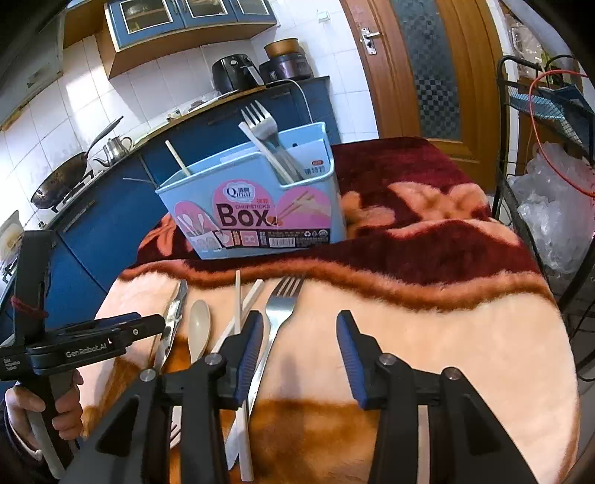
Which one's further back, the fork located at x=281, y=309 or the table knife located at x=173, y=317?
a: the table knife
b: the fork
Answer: a
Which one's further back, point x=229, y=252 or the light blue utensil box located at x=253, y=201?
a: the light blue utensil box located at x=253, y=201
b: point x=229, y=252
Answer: b
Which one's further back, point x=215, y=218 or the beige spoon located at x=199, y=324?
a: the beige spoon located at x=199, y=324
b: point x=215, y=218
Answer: b
